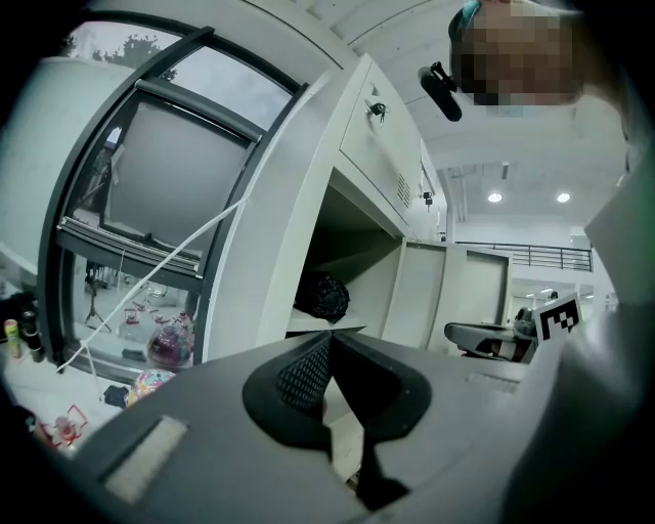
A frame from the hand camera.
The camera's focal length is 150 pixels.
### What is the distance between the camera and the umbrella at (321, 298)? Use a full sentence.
Seen from the camera, the umbrella at (321, 298) lies at a depth of 24.0 cm.

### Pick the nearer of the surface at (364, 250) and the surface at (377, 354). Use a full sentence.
Between the surface at (364, 250) and the surface at (377, 354), the lens is nearest to the surface at (377, 354).

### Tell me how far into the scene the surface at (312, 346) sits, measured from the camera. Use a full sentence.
Measured from the camera, the surface at (312, 346) is 8.2 cm away.

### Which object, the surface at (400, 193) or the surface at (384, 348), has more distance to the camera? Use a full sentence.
Of the two, the surface at (400, 193) and the surface at (384, 348), the farther is the surface at (400, 193).

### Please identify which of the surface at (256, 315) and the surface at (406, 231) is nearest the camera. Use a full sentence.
Weighing the surface at (256, 315) against the surface at (406, 231) for camera distance, the nearer is the surface at (256, 315).

